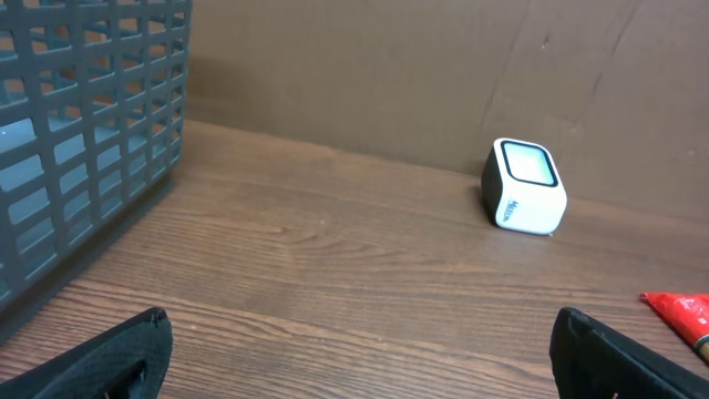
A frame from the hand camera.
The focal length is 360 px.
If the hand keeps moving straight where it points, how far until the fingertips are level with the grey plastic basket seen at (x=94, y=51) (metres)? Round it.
Roughly 0.18 metres ahead of the tips.

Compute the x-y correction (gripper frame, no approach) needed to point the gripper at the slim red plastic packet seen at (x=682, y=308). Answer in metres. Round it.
Aligning the claw with the slim red plastic packet seen at (x=682, y=308) in the gripper's frame takes 0.33 metres right and 0.19 metres down.

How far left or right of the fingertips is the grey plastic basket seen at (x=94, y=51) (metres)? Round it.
Roughly 0.17 metres left for the grey plastic basket seen at (x=94, y=51).

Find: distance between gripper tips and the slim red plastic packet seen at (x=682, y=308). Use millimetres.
Estimated at 436 millimetres.

